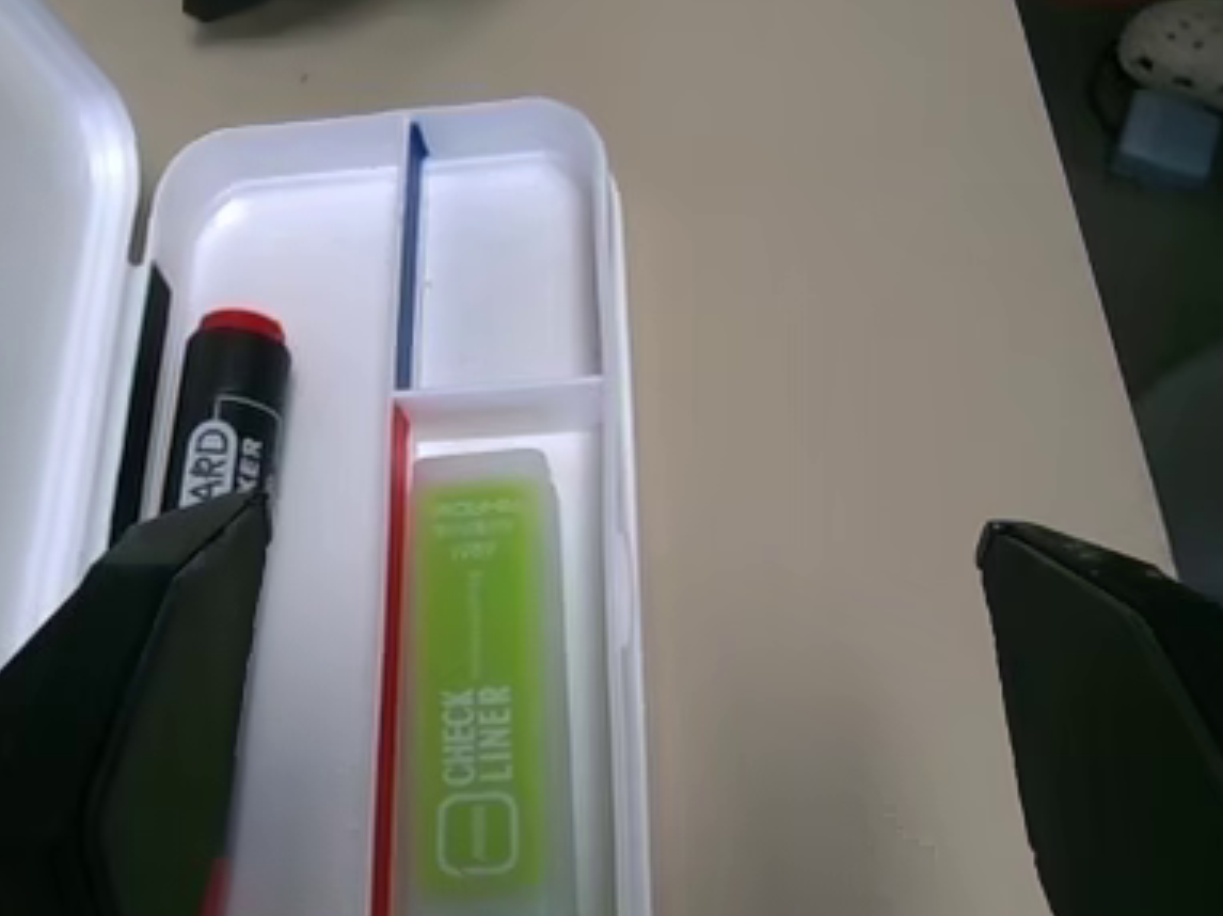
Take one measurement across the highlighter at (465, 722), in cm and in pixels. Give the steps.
True size ≈ 2.5 cm
Edge pixels: (398, 722), (568, 722)
Size in the image = 568 - 398 = 170 px
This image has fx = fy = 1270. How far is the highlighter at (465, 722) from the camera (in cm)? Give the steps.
Distance from the camera = focal length · true size / size in the image = 1270 · 2.5 / 170 = 18.7 cm
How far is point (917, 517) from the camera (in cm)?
21.1
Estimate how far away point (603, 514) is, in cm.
21.3
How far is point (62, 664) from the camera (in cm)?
9.0
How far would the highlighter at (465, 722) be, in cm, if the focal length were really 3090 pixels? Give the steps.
Distance from the camera = focal length · true size / size in the image = 3090 · 2.5 / 170 = 45.4 cm
